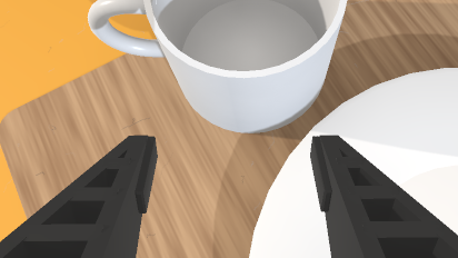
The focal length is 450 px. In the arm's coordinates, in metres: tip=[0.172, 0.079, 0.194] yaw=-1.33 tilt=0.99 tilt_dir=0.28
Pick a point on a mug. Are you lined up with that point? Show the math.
Mug: pixel (239, 13)
Spot straight below the gripper: (253, 213)
Gap right in the image ≈ -0.006 m
Gap up in the image ≈ 0.121 m
Image right, in the arm's axes = (cos(yaw), sin(yaw)) = (cos(-1.33), sin(-1.33)) = (0.238, -0.971)
Image up, in the arm's axes = (-sin(yaw), cos(yaw)) = (0.971, 0.238)
Move = gap right × image right + gap up × image up = -0.006 × (0.238, -0.971) + 0.121 × (0.971, 0.238) = (0.116, 0.035) m
Goal = tip + move = (0.172, 0.079) + (0.116, 0.035) = (0.288, 0.114) m
Distance to move = √(0.116² + 0.035²) = 0.121 m
Lined up (within 0.02 m)? 0.121 ≥ 0.02, so no
